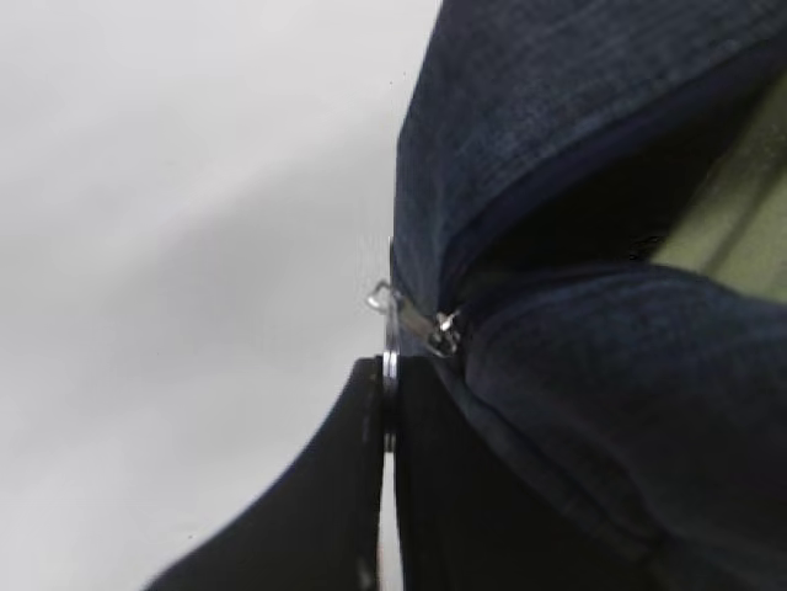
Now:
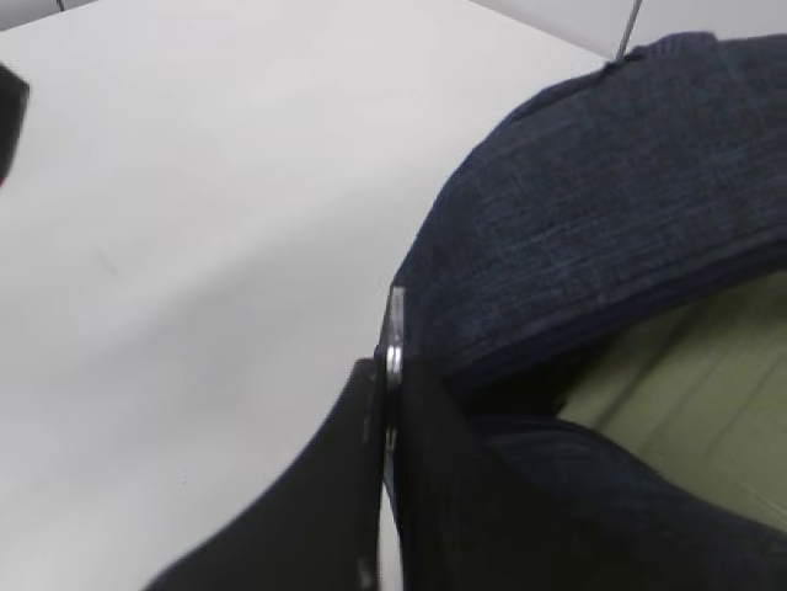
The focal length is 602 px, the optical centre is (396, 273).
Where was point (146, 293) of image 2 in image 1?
[150, 236]
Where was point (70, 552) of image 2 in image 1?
[80, 499]
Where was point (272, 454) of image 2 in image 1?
[292, 388]
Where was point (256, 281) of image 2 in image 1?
[265, 216]
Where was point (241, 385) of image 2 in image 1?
[255, 321]
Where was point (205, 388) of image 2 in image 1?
[217, 326]
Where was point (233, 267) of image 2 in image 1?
[239, 205]
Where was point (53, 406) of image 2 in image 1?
[57, 354]
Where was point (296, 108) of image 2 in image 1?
[298, 45]
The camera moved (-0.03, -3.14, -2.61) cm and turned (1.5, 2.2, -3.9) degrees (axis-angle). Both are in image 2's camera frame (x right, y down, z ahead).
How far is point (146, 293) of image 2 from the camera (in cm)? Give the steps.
Match in image 1: (150, 236)
Lens distortion: small
Without the rotation = (150, 236) rotated by (-1.5, -2.2, 3.9) degrees = (126, 234)
Shift in y = 234 - 293 = -59 px
Pixels from centre = 234 - 273 = -39 px
Depth = (focal length * move down - pixels from centre * move ahead) / shift = (602 * (-3.14) - (-39) * (-2.61)) / (-59) = (-1890.28 - 101.79) / (-59) = -1992.07 / (-59) = 33.8 cm
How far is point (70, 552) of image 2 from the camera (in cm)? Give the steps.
Match in image 1: (80, 499)
Lens distortion: small
Without the rotation = (80, 499) rotated by (-1.5, -2.2, 3.9) degrees = (31, 499)
Shift in y = 499 - 552 = -53 px
Pixels from centre = 499 - 273 = 226 px
Depth = (focal length * move down - pixels from centre * move ahead) / shift = (602 * (-3.14) - 226 * (-2.61)) / (-53) = (-1890.28 - (-589.86)) / (-53) = -1300.42 / (-53) = 24.5 cm
